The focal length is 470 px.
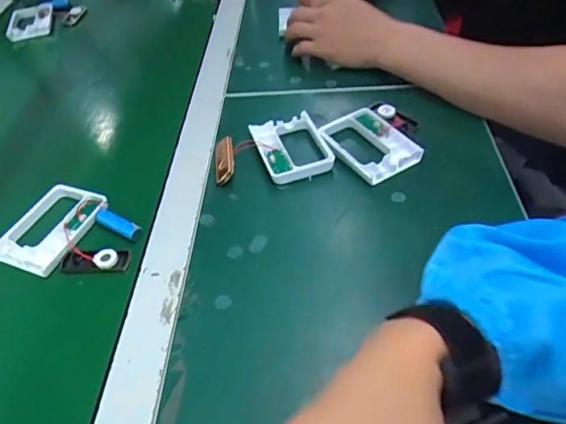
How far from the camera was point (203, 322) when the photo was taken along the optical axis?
0.37 m

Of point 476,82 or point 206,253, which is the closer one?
point 206,253

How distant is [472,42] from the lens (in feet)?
1.73

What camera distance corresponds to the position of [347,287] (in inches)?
15.36

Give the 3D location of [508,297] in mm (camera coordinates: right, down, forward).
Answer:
(121, 46, 253)

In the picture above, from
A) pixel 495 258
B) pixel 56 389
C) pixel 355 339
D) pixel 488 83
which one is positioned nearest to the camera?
pixel 495 258

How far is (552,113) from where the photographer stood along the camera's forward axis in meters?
0.46

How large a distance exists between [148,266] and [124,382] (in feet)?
0.34

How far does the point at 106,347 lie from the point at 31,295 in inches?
3.21

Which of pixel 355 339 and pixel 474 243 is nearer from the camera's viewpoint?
pixel 474 243

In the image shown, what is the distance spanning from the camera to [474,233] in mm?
304

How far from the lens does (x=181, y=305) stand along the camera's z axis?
384mm

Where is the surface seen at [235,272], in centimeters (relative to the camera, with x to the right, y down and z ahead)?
(-4.0, 5.2, 40.4)

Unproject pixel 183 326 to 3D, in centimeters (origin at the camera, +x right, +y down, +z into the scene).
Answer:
(-7.9, 9.1, 37.1)

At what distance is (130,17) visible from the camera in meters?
1.42

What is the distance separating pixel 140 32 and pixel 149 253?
126.4 centimetres

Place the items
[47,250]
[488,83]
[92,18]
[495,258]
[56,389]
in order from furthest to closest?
[92,18]
[488,83]
[47,250]
[56,389]
[495,258]

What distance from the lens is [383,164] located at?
0.47 meters

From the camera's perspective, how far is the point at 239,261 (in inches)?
16.23

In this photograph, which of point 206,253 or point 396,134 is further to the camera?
point 396,134

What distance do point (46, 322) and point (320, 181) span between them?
0.28 m

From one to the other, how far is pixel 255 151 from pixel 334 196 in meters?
0.10

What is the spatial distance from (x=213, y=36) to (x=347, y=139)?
1.146ft
